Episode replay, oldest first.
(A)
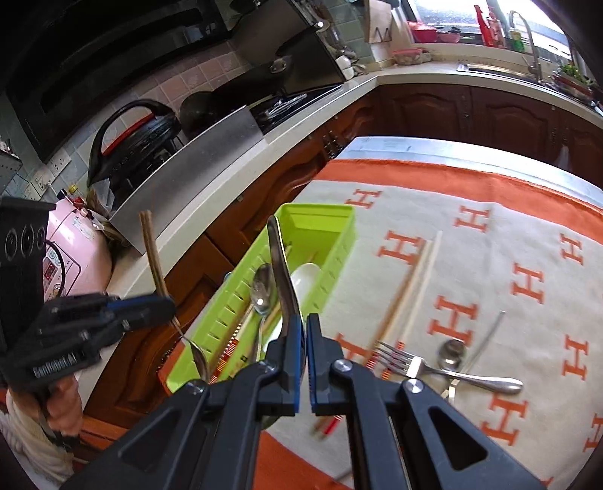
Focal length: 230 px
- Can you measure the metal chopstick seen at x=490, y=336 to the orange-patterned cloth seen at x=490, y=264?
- 8.6 cm.
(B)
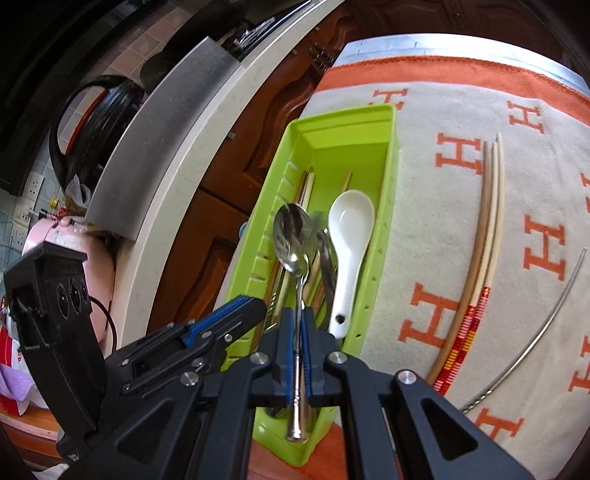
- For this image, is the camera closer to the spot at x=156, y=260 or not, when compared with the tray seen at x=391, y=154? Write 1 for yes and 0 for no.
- 0
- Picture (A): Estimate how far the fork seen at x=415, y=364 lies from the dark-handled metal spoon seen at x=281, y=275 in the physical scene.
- 15.1 cm.
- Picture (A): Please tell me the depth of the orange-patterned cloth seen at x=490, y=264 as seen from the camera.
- 19.9 cm.
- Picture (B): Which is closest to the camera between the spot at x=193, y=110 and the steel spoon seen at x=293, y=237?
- The steel spoon seen at x=293, y=237.
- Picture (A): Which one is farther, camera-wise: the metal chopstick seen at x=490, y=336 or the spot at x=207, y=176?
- The spot at x=207, y=176.
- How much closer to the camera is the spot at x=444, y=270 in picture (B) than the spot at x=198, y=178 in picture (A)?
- 23.8 cm.
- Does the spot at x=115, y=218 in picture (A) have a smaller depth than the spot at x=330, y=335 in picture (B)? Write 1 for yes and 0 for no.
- 0
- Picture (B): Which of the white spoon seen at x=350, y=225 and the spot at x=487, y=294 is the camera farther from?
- The white spoon seen at x=350, y=225.
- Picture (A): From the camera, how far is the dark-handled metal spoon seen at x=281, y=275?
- 13.3 cm.
